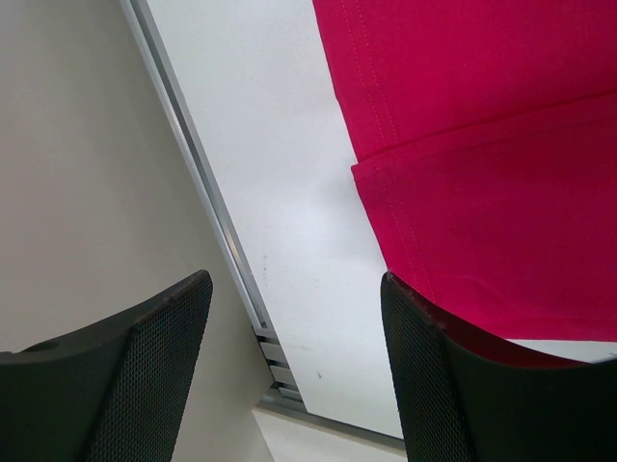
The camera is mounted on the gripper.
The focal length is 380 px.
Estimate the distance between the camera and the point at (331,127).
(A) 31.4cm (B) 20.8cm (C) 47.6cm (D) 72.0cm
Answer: B
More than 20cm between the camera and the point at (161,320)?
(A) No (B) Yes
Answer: A
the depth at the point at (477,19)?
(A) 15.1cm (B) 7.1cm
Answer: A
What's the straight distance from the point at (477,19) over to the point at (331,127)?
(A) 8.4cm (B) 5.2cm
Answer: A
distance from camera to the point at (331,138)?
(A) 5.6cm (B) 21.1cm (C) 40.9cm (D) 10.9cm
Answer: B
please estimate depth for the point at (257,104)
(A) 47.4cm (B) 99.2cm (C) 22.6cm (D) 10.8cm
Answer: C
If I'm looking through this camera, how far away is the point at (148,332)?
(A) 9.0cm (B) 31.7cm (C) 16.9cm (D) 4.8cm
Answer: A
